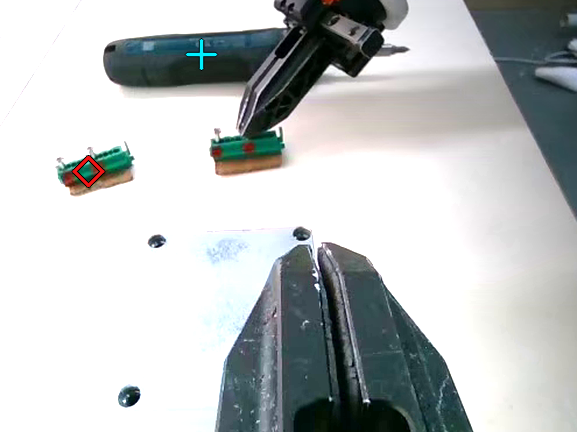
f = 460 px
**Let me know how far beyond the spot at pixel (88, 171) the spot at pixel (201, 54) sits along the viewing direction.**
Approximately 63 millimeters

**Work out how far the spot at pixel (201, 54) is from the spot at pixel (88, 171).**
Approximately 129 millimeters

